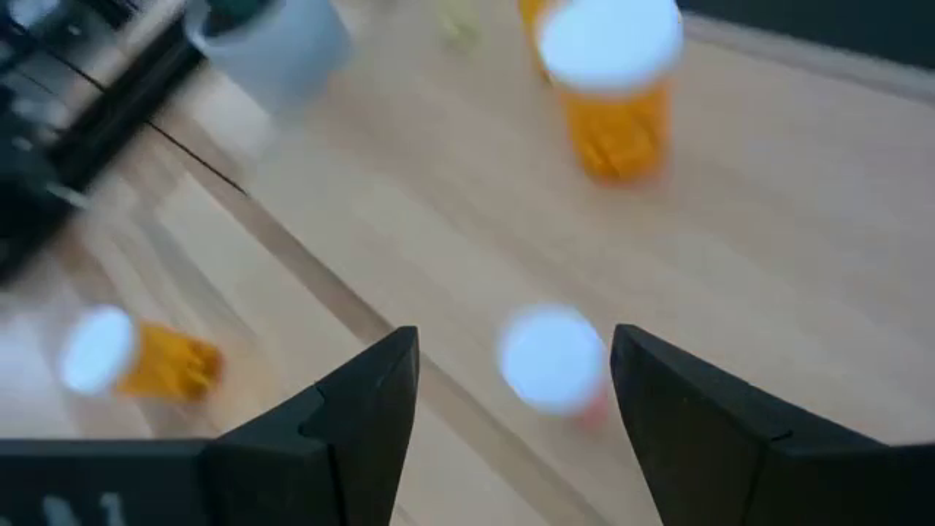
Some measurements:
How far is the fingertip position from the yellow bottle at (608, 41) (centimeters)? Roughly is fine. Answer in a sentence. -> Distance from the claw tips to the yellow bottle at (608, 41) is estimated at 11 cm.
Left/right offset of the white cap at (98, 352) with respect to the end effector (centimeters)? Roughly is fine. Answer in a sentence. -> Seen from the wrist camera, the white cap at (98, 352) is offset from the fingertips by 20 cm left.
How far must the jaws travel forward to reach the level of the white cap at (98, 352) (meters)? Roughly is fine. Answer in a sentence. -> Along where the gripper points, the separation between its tips and the white cap at (98, 352) is 0.11 m.
